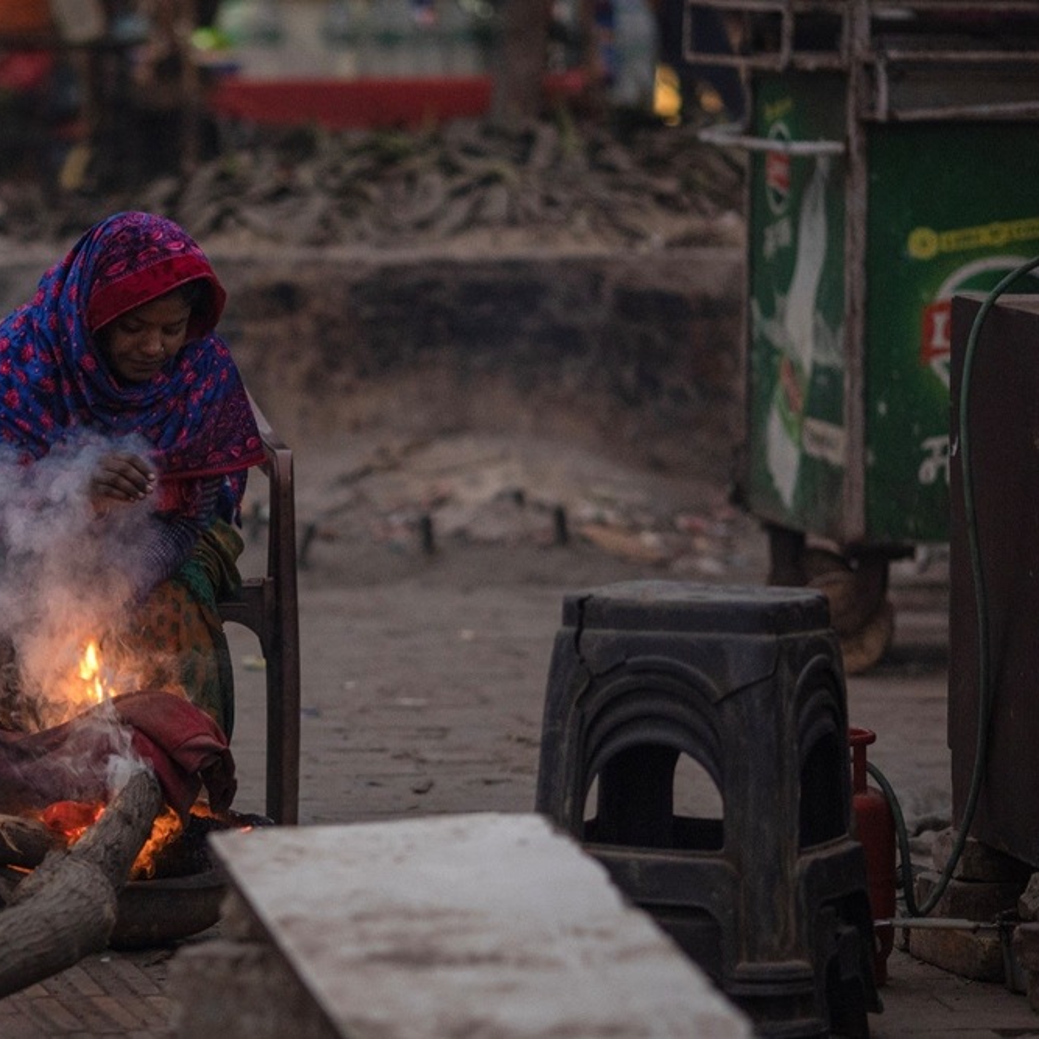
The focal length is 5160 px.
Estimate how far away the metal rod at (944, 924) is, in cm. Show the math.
Edge pixels: (874, 922), (999, 926)
True span ≈ 21.4 cm
Apparent span = sqrt((999 - 874)^2 + (926 - 922)^2) = 125 px
Distance from the camera = focal length * true span / apparent span = 5160 * 21.4 / 125 = 883.4 cm
